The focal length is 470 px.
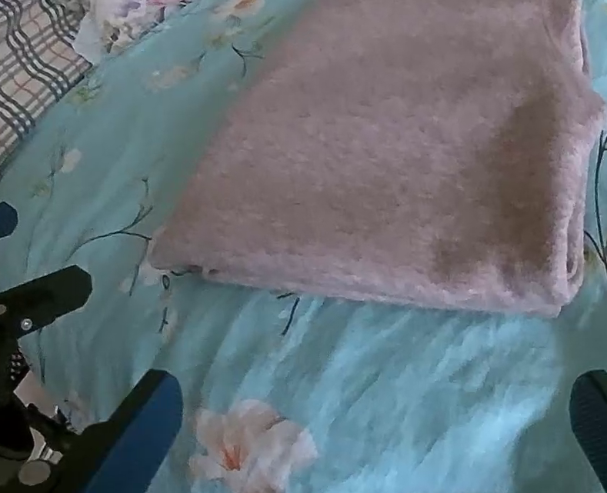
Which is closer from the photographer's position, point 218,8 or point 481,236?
point 481,236

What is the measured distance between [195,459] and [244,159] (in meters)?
0.159

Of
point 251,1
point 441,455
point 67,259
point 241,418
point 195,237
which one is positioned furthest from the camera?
point 251,1

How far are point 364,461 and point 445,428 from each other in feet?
0.116

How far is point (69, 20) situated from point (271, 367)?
0.593 meters

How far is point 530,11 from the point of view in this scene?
238mm

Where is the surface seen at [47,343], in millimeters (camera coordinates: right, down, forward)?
(-191, 70, 308)

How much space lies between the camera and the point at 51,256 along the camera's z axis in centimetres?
33.7

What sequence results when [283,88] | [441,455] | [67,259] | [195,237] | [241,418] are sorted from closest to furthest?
1. [441,455]
2. [241,418]
3. [195,237]
4. [283,88]
5. [67,259]

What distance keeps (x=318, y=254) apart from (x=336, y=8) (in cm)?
21.0

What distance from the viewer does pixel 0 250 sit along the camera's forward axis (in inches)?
15.12

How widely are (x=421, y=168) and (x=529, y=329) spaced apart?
8.9 centimetres

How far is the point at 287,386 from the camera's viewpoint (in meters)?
0.206

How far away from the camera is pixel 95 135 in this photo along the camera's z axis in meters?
0.439

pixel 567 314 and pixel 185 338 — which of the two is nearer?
pixel 567 314

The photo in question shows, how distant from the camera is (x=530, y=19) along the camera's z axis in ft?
0.772

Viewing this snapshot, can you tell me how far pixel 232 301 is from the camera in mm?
244

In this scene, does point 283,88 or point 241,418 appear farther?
point 283,88

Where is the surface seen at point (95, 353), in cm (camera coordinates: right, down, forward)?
(-13.2, 6.6, 27.2)

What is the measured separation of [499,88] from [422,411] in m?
0.157

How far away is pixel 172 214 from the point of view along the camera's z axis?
0.263 m

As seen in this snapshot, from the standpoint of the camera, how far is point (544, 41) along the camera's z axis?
22.5 cm

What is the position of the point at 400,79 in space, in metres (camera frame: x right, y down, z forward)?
(0.052, -0.092, 0.246)
